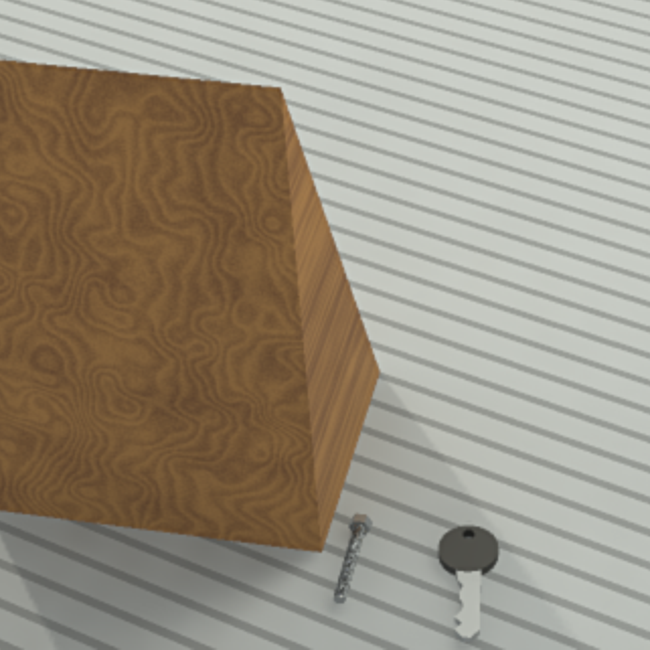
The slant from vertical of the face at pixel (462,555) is 90 degrees.
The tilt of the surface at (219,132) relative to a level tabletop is 90 degrees.
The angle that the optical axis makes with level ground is 41 degrees.
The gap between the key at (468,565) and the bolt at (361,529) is 0.9 inches.
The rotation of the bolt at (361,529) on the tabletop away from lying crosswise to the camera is 77 degrees.
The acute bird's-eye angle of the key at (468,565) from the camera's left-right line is 85 degrees.
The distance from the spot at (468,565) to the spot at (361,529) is 1.5 inches.
